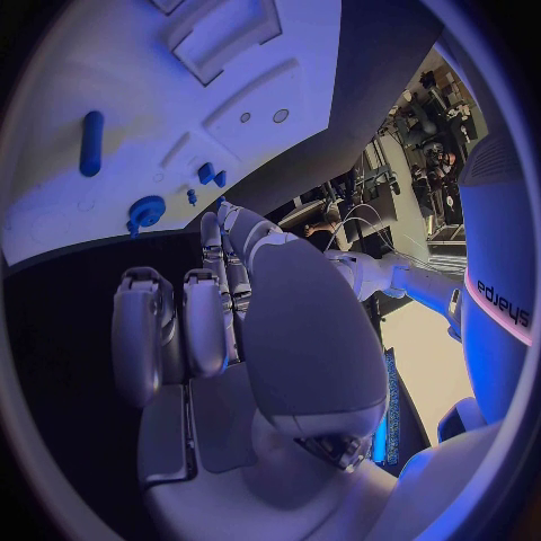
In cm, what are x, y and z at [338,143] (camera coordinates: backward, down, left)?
(-30.5, -25.5, -18.1)

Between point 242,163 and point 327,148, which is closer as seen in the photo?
point 242,163

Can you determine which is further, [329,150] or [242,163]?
[329,150]

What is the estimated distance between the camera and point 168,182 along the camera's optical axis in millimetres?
177

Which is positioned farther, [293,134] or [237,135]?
[293,134]

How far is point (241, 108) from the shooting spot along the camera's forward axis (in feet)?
0.410

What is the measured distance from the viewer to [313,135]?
243 mm

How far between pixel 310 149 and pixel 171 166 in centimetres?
28.1

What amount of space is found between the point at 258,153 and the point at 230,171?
2.14 inches

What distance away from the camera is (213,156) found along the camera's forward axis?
0.178m

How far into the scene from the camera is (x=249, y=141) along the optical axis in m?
0.186

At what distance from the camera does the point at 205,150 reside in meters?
0.161

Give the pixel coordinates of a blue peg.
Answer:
(90, 143)

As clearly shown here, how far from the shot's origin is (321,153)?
0.330 m

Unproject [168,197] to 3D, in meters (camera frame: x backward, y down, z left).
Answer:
(-0.210, -0.096, 0.164)

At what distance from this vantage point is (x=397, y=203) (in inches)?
79.82

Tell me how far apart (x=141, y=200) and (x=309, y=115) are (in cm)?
27.0

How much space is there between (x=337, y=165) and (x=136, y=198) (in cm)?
57.6
